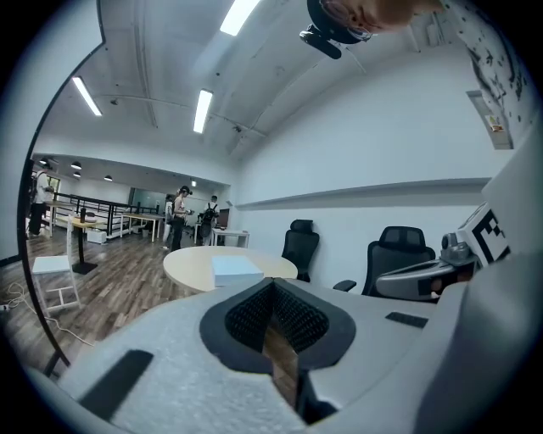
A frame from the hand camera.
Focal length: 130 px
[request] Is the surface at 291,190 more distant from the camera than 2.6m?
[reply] No.
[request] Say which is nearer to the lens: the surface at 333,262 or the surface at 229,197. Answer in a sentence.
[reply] The surface at 333,262 is in front.
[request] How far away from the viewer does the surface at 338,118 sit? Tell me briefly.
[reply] Somewhere near 1.23m.
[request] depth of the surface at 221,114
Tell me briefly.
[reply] Roughly 2.26m.
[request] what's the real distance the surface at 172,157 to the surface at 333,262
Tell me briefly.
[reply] Looks like 4.42m.
